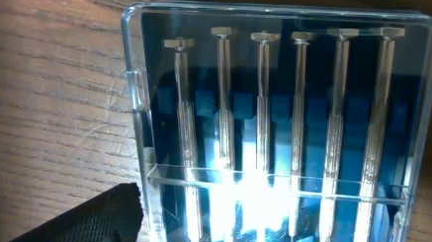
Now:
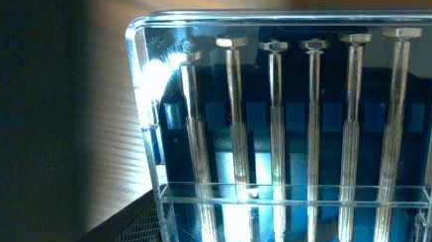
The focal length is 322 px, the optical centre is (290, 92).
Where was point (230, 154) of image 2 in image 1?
moved
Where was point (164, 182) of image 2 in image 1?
moved
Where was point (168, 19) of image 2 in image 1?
moved
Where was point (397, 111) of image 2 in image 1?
moved
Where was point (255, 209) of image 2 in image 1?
moved
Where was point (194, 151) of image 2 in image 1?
moved
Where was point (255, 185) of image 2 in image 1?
moved
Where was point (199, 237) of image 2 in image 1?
moved
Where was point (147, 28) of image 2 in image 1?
moved
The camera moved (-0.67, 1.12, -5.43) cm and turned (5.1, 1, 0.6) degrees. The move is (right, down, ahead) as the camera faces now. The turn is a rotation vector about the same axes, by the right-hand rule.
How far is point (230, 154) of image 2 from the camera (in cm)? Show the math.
In image 1: it moved, so can't triangulate
Estimated depth ~ 7.7 cm
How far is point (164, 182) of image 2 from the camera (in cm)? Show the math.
In image 1: it moved, so can't triangulate
Estimated depth ~ 7.9 cm
